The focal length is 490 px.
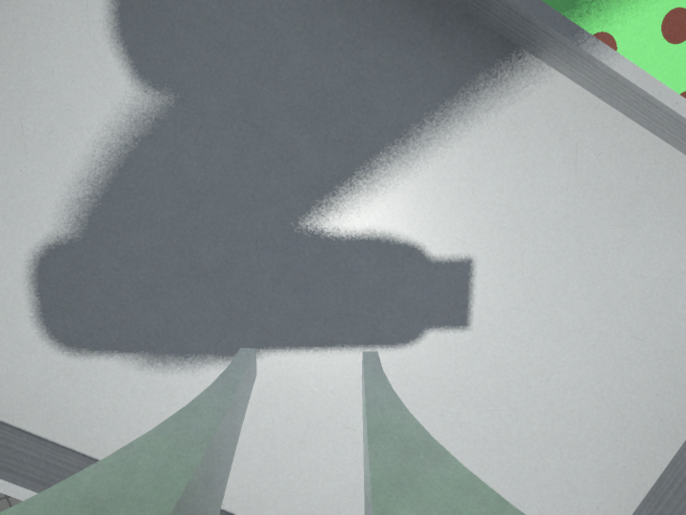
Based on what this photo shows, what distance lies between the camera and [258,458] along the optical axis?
0.176 m

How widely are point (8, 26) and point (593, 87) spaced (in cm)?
17.6

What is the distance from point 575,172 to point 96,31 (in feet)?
0.510

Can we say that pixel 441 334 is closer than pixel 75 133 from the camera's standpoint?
No

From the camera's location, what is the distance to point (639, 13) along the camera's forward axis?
0.158 meters

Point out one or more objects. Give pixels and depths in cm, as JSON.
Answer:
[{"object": "tray", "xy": [341, 239], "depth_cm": 16.2}]

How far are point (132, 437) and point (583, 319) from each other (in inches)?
6.49

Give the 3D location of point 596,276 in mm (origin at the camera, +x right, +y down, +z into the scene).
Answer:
(90, 7, 172)

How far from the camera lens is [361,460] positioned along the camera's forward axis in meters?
0.180

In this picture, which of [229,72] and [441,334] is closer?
[229,72]

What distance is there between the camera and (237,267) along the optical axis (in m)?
0.161

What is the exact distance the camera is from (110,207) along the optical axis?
0.153 m

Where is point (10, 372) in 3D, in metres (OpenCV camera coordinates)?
(-0.110, 0.038, 0.162)

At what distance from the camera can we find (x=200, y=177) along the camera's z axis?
154mm

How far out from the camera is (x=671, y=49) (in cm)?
16.1

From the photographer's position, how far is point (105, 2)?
141 millimetres

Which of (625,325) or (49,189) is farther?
(625,325)

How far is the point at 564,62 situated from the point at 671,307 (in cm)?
9.8
